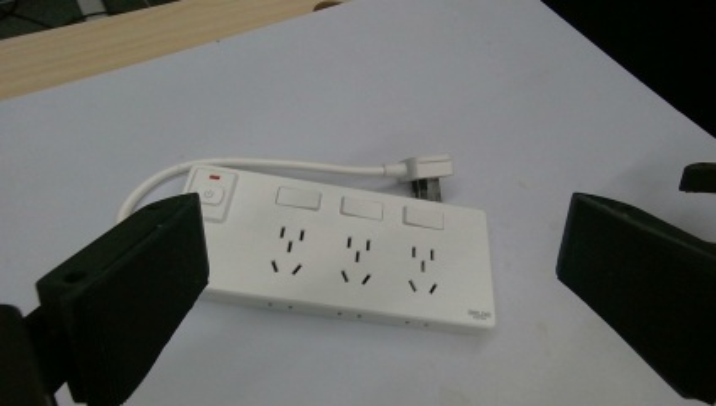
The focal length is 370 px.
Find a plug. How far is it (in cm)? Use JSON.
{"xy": [428, 168], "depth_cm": 26.7}
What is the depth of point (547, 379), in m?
0.237
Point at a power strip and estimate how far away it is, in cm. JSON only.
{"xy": [325, 249], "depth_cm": 23.2}
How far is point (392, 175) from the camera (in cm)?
27.4
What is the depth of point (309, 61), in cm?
34.7
